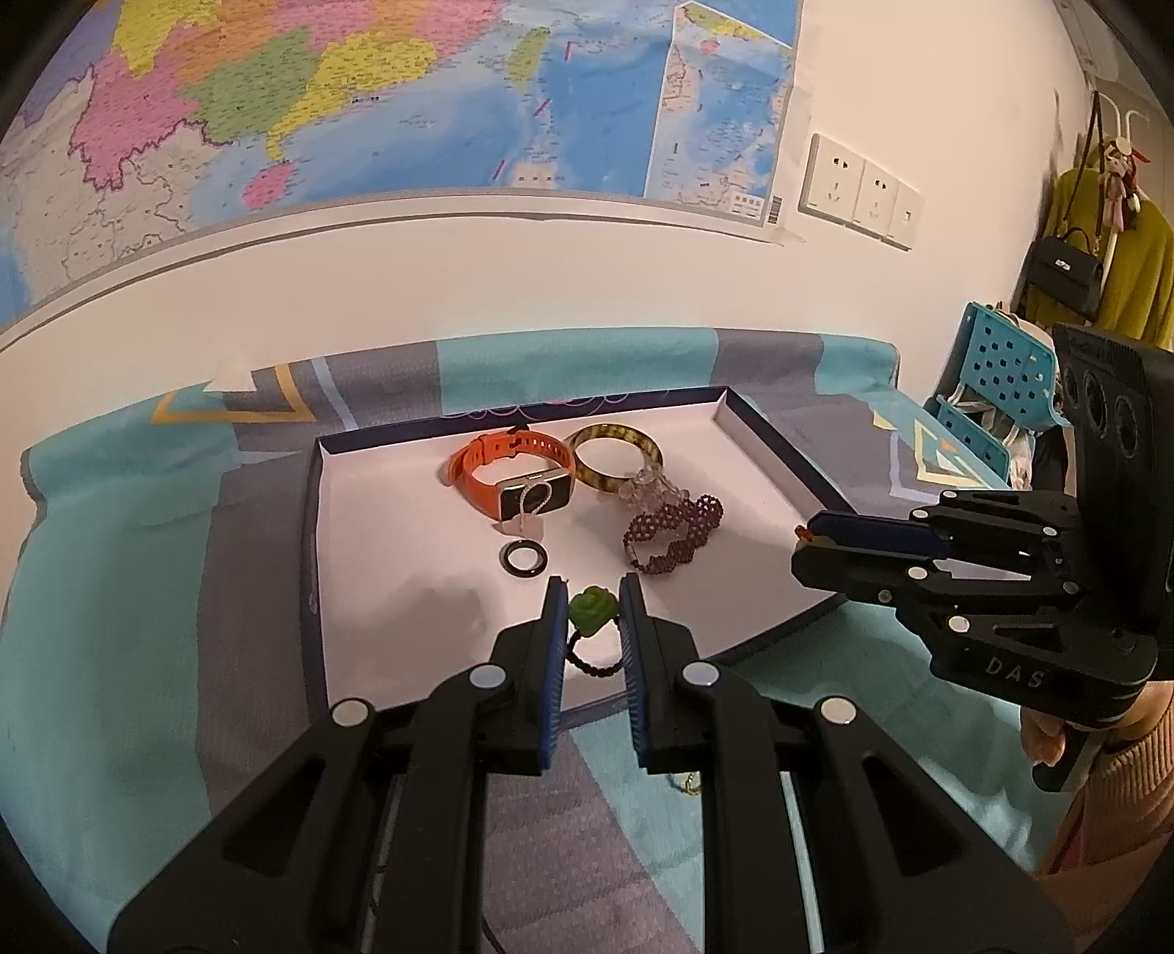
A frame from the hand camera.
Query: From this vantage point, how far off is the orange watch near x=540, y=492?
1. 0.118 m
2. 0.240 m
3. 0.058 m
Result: 2.
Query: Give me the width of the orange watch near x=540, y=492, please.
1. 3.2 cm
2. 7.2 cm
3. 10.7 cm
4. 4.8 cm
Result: 2.
